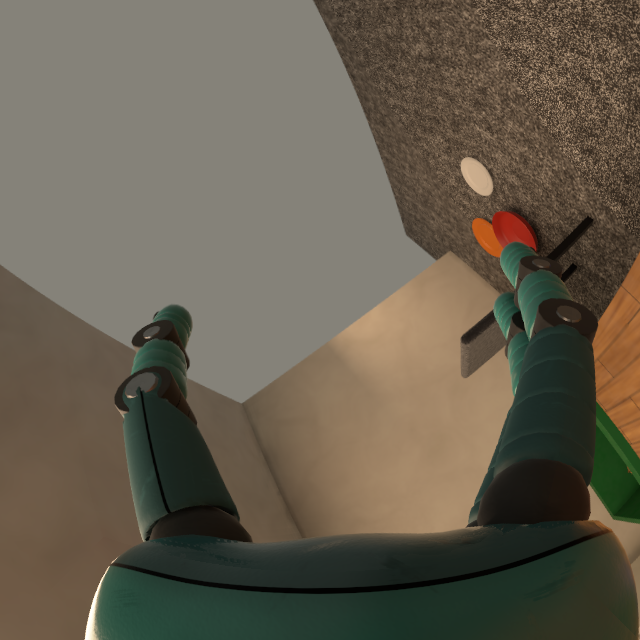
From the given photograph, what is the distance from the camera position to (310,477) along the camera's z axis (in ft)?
8.375

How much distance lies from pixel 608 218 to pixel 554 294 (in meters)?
1.692

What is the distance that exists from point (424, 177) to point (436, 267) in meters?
0.924

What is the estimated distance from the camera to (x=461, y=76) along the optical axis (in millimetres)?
1272

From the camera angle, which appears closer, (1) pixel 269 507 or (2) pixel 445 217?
(1) pixel 269 507

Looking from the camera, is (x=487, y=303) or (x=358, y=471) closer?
(x=358, y=471)

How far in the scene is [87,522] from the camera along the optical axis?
91.0 centimetres

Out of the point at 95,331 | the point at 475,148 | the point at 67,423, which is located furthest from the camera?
the point at 95,331

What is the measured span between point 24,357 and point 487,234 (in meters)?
3.106

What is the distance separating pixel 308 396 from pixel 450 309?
1.544 metres

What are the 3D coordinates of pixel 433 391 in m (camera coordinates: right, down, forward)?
(0.939, 0.591, 2.497)

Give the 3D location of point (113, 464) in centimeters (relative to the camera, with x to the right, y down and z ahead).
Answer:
(-104.8, 73.3, 127.9)

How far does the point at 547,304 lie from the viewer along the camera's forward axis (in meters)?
0.069

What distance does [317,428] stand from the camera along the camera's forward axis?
2.754 metres

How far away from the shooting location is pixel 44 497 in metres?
0.800

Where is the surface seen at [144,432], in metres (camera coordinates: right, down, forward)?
(-0.042, 0.027, 0.065)

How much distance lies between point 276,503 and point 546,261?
2.829 meters

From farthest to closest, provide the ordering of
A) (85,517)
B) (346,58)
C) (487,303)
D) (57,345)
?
(487,303) > (346,58) > (57,345) > (85,517)

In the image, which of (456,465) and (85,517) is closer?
(85,517)

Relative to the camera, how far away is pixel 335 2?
1.470 metres

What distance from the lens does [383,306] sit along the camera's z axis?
3.077 m

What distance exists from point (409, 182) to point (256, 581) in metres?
3.243

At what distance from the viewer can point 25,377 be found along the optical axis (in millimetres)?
1053
